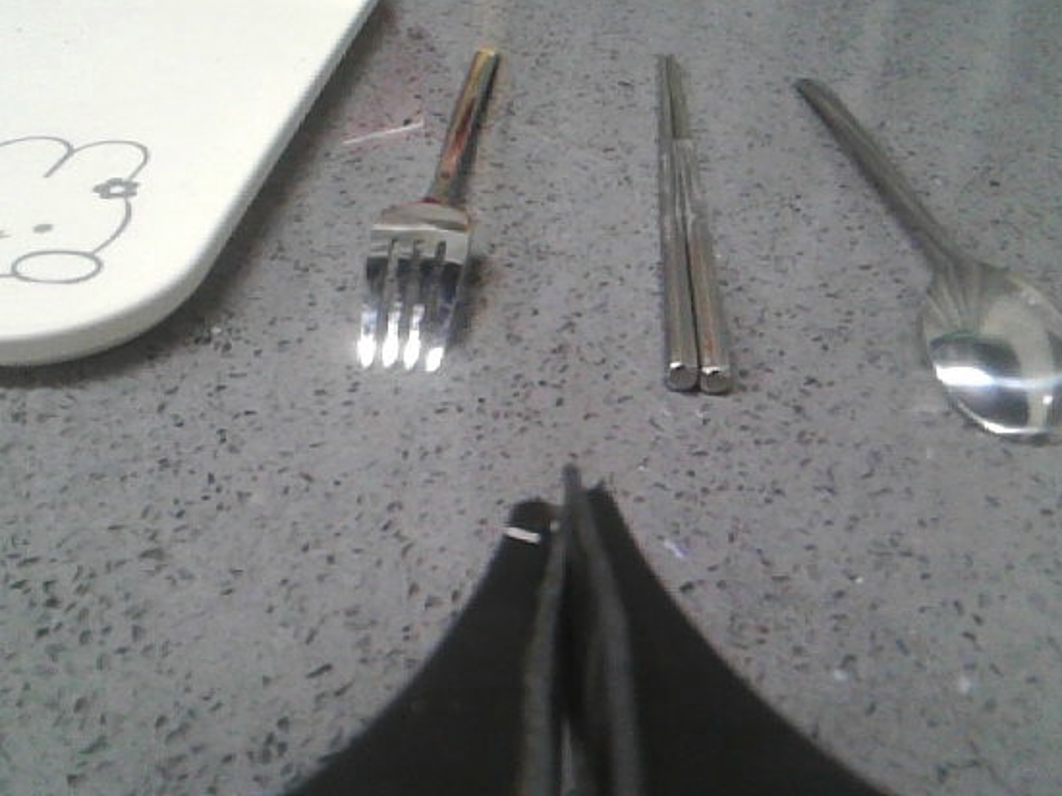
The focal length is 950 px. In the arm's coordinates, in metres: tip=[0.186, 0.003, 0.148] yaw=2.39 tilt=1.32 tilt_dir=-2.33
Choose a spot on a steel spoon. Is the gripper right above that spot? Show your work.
Steel spoon: pixel (1008, 360)
Spot straight below the gripper: (573, 756)
Offset right in the picture: about 0.102 m
Offset up in the picture: about 0.096 m
Picture right, in the arm's axes = (cos(yaw), sin(yaw)) = (cos(2.39), sin(2.39)) = (-0.731, 0.683)
Picture up, in the arm's axes = (-sin(yaw), cos(yaw)) = (-0.683, -0.731)
Move = offset right * picture right + offset up * picture up = 0.102 * (-0.731, 0.683) + 0.096 * (-0.683, -0.731) = (-0.140, -0.001) m
New position = tip + move = (0.186, 0.003) + (-0.140, -0.001) = (0.046, 0.002) m
Distance to move = sqrt((-0.140)^2 + (-0.001)^2) = 0.140 m
Lined up (within 0.02 m)? 0.140 >= 0.02, so no
